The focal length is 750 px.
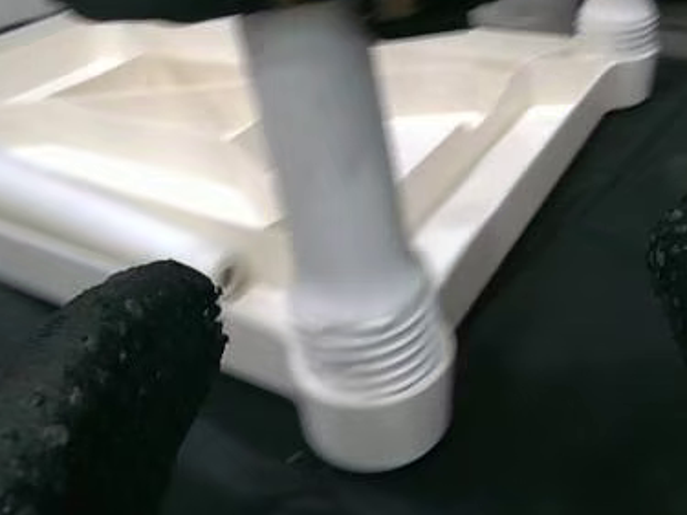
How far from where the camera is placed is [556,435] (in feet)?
0.889

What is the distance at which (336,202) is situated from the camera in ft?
0.683

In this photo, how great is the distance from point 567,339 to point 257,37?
0.201 metres

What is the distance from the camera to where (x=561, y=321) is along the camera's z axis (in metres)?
0.326

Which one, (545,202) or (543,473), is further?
(545,202)

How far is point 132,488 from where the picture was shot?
76 mm

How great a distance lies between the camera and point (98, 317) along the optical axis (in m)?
0.078

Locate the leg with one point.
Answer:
(338, 165)

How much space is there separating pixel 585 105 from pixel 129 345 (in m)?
0.429

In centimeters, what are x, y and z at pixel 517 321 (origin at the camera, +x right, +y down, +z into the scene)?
(7.8, 2.8, 32.9)

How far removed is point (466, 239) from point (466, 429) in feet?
0.278

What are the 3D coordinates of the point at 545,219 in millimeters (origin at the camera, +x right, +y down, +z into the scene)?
(111, -21, 404)

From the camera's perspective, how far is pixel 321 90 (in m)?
0.183

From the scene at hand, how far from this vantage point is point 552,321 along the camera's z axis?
1.071 ft

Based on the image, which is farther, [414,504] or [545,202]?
[545,202]

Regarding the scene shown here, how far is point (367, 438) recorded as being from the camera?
0.252 metres

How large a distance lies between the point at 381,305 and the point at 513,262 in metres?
0.158

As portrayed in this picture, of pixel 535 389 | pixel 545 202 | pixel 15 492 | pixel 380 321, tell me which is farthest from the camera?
pixel 545 202
